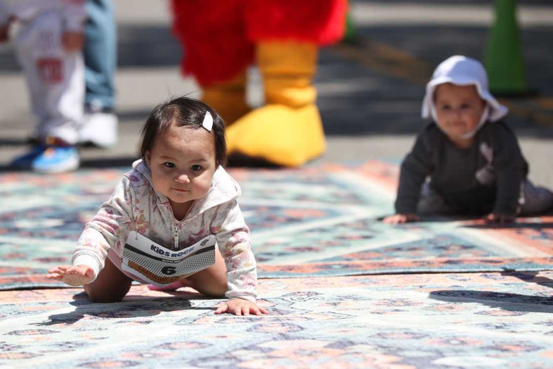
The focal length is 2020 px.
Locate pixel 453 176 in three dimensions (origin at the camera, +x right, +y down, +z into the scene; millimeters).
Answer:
(725, -34, 8320)

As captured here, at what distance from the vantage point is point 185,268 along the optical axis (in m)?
5.68

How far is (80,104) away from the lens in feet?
36.7

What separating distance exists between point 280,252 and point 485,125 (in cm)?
144

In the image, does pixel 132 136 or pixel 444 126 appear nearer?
pixel 444 126

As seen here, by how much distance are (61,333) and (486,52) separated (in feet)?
38.6

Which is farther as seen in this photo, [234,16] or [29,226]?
[234,16]

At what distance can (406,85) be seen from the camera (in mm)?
17609

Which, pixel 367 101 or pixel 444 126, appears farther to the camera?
pixel 367 101

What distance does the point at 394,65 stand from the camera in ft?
66.0

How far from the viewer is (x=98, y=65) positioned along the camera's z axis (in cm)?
1239

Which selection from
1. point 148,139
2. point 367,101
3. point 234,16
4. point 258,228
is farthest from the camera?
point 367,101

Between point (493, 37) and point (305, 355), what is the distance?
12.0 metres

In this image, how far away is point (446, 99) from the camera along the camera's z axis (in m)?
8.11

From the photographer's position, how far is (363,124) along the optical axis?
14125mm

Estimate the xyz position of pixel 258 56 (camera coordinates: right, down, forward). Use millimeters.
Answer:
(-99, -702, 11117)

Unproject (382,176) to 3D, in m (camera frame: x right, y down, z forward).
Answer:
(0.55, -0.04, 10.43)

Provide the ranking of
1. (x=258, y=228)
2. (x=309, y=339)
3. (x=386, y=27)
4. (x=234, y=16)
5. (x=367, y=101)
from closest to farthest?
(x=309, y=339) → (x=258, y=228) → (x=234, y=16) → (x=367, y=101) → (x=386, y=27)

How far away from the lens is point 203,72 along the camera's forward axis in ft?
37.7

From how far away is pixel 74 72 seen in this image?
1095 cm

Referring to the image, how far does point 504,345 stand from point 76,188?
5562 mm

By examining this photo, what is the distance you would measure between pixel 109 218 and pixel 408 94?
11255mm

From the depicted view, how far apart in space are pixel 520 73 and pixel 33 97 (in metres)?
5.79
